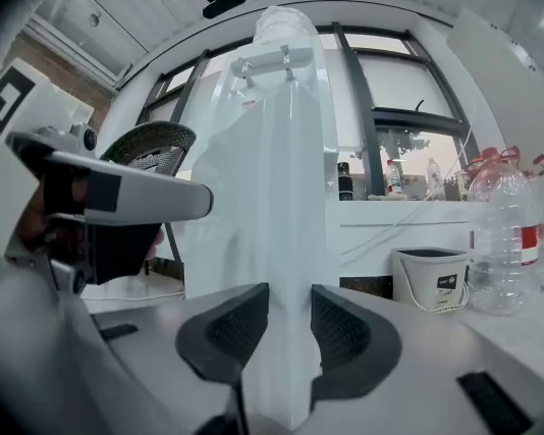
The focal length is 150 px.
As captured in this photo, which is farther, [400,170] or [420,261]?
[400,170]

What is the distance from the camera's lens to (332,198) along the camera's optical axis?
26.8cm

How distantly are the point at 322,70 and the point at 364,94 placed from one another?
914mm

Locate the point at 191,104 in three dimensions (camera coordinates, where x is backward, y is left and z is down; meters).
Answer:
(-1.335, 0.891, -1.175)

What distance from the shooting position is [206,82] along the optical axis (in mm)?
1358

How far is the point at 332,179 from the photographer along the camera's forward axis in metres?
0.27

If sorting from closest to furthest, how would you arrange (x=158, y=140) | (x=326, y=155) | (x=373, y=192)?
1. (x=326, y=155)
2. (x=158, y=140)
3. (x=373, y=192)

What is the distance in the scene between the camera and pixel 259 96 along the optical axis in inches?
12.89

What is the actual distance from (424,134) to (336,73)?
86.2 cm

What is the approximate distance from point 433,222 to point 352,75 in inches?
47.09

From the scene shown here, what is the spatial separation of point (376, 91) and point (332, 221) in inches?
50.74

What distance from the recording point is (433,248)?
1.226 ft

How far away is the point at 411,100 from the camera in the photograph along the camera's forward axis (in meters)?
0.71

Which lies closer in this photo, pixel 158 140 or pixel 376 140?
pixel 158 140

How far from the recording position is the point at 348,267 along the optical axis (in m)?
0.49

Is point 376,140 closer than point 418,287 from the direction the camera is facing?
No

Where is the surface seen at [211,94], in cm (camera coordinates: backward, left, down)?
(-128.8, 65.6, -124.3)

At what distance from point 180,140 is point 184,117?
124.1cm

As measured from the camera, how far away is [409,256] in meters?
0.30

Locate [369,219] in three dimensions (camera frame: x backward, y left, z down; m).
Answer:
(-0.496, -0.355, 0.009)

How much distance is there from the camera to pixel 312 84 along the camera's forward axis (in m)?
0.28

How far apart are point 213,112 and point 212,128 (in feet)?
0.16

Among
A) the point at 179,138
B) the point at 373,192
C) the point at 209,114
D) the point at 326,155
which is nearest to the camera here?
the point at 326,155
